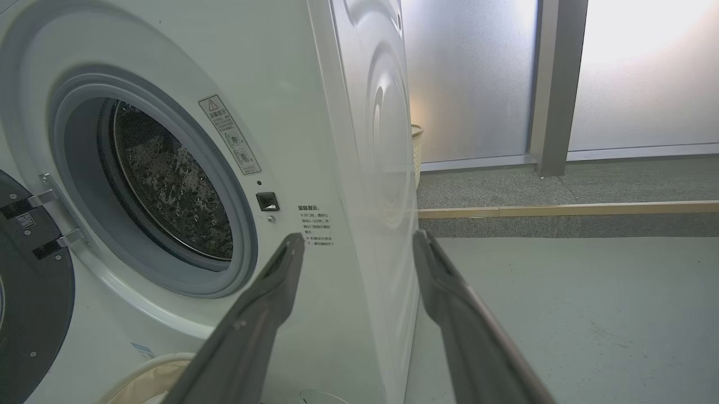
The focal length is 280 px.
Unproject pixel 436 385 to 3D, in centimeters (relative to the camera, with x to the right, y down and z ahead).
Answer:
(15.9, 37.6, 55.1)

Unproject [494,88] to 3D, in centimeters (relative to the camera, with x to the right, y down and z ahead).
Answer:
(53.8, -44.0, 107.2)

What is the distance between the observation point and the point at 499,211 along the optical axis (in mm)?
904

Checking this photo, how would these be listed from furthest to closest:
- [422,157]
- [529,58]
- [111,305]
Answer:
[422,157], [529,58], [111,305]

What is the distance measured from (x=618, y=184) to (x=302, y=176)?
1111mm

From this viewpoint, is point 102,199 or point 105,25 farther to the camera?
point 102,199

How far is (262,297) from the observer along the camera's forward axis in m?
0.079

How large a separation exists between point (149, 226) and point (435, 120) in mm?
1062

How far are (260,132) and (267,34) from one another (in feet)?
0.252

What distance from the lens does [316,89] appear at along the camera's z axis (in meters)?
0.215

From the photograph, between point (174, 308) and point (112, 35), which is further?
point (174, 308)

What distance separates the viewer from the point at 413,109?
3.851 ft

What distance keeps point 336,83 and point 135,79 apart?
219 mm

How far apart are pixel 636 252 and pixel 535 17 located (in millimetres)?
834

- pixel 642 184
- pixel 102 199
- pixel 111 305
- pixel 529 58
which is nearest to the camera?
pixel 102 199

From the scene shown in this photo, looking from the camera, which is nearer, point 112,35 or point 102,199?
point 112,35

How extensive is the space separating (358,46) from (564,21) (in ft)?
3.020

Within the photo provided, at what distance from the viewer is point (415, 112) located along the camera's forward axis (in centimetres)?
118.0

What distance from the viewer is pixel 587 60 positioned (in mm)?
926

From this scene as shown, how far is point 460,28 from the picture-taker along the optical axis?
1.007 metres

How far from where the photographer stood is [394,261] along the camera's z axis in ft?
1.472

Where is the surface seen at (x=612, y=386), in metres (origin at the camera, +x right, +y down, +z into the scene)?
(0.482, 0.353, 0.489)

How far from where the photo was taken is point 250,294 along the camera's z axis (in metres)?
0.079
